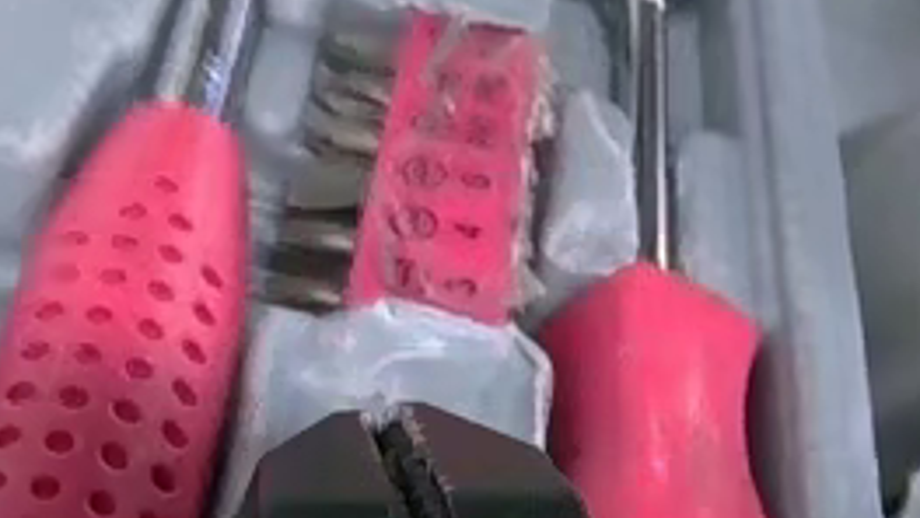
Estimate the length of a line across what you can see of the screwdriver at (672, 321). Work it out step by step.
Physical size ~ 2.0 cm
Endpoints: (542, 334), (744, 314)
Apparent size = sqrt((744 - 542)**2 + (334 - 314)**2) = 203 px
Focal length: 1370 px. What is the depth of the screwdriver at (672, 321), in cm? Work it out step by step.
Distance from the camera = focal length * physical size / apparent size = 1370 * 2.0 / 203 = 13.5 cm
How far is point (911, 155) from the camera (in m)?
0.315
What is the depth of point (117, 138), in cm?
13.6
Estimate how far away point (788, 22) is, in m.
0.177
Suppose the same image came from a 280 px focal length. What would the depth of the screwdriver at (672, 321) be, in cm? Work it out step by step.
Distance from the camera = focal length * physical size / apparent size = 280 * 2.0 / 203 = 2.8 cm
